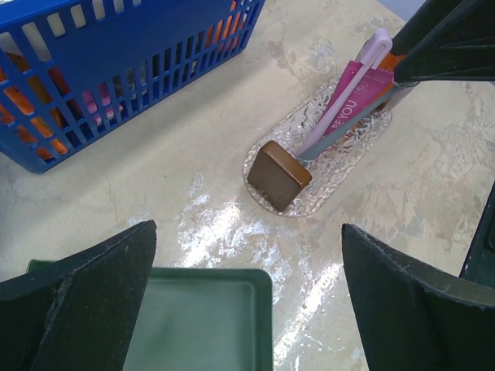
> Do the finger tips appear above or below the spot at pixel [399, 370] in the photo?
above
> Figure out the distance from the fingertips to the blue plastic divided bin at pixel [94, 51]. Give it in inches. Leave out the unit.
8.3
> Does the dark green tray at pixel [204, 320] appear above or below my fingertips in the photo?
below
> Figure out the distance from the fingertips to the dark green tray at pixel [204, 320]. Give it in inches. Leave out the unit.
8.2
